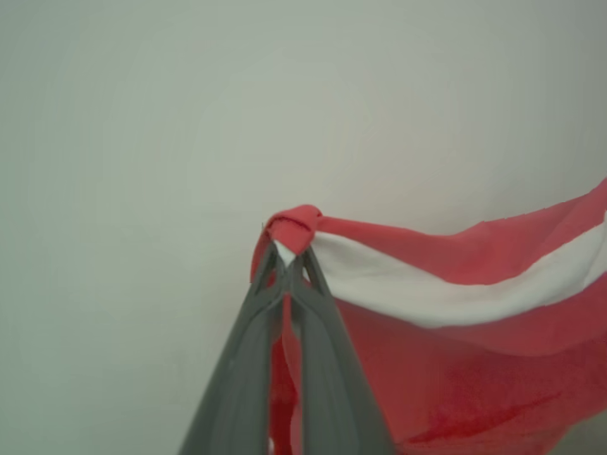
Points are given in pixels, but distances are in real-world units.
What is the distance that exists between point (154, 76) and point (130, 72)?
0.069 ft

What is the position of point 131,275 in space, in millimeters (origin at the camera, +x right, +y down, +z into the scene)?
(-144, 40, 245)

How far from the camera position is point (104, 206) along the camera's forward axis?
0.225m

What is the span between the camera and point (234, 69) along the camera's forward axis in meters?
0.303

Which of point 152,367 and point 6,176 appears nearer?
point 6,176

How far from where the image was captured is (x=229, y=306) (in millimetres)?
315

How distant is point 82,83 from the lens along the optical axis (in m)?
0.258

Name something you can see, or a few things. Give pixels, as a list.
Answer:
- garment (465, 385)

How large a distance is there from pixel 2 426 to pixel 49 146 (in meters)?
0.246

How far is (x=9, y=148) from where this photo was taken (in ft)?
0.768

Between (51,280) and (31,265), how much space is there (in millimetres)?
17

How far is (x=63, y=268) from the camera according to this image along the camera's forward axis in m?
0.221

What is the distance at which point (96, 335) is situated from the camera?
24.4 cm

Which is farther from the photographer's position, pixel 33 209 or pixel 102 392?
pixel 102 392

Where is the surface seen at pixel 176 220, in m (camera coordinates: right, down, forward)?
(-0.107, -0.006, 0.252)

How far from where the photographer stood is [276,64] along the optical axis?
31.7cm

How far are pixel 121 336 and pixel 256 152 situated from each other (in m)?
0.210
